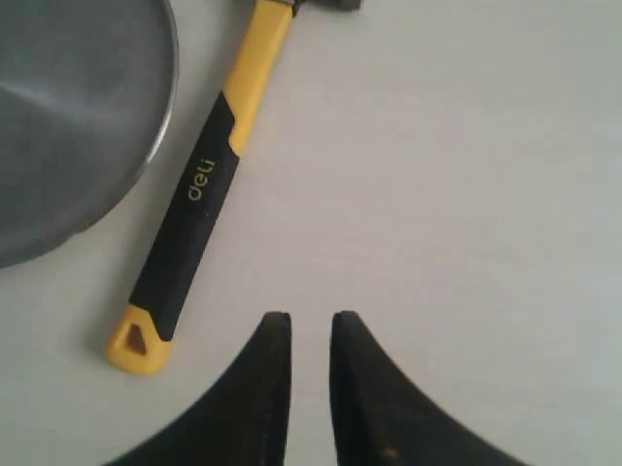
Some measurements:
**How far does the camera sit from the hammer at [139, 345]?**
282 mm.

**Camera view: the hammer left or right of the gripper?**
Left.

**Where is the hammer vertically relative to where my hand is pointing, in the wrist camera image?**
Down 98 mm.

